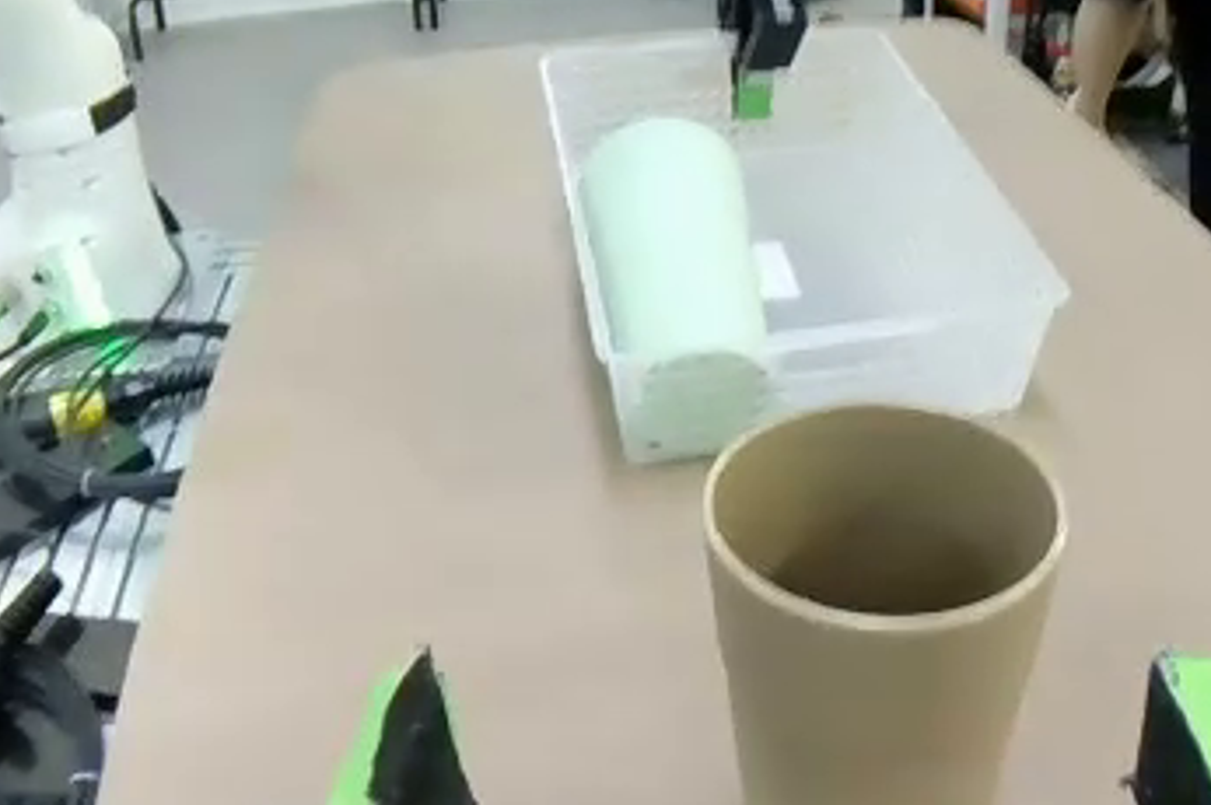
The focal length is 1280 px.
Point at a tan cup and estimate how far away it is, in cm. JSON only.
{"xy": [887, 540], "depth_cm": 34.3}
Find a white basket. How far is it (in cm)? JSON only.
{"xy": [901, 215], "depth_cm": 73.8}
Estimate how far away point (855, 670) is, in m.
0.27
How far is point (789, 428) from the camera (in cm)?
32.2
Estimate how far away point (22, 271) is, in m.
0.86
